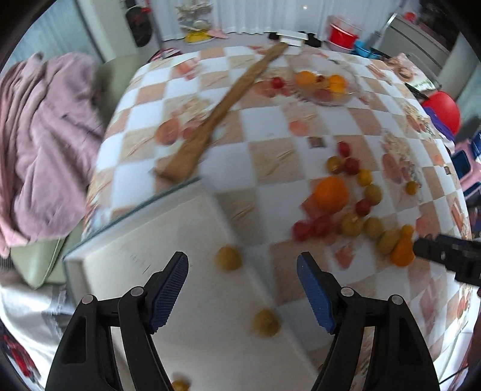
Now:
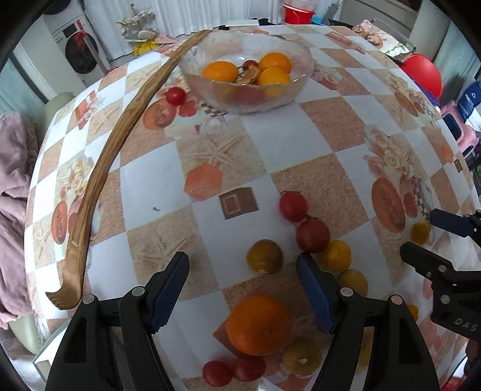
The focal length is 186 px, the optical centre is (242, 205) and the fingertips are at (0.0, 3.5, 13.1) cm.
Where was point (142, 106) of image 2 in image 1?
[252, 80]
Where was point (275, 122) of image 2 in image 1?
[334, 113]
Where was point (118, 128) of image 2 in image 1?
[236, 87]
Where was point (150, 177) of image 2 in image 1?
[265, 119]
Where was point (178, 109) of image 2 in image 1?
[280, 90]
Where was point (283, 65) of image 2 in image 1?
[342, 83]
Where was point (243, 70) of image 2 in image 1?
[317, 80]
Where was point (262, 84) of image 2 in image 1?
[330, 91]
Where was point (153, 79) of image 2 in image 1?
[257, 66]
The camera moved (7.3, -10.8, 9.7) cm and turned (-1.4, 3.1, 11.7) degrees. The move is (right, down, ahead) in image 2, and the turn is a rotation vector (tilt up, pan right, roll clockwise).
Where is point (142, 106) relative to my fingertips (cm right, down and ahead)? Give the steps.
In image 1: (252, 80)
Lens distortion: too large to triangulate
Depth: about 16.7 cm
Right of the camera: about -11.3 cm
Down from the camera: about -11.3 cm
From the fingertips = (right, down, depth) - fingertips = (-11.3, -11.3, 16.7) - (0.0, 3.5, 13.1) = (-11.3, -14.8, 3.6) cm
Between the fingers? no
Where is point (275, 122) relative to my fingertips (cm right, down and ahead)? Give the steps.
In image 1: (334, 113)
Lens distortion: too large to triangulate
Depth: about 15.6 cm
Right of the camera: about 3.1 cm
Down from the camera: about -7.5 cm
From the fingertips = (right, down, depth) - fingertips = (3.1, -7.5, 15.6) - (0.0, 3.5, 13.1) = (3.1, -11.0, 2.5) cm
Between the fingers? no
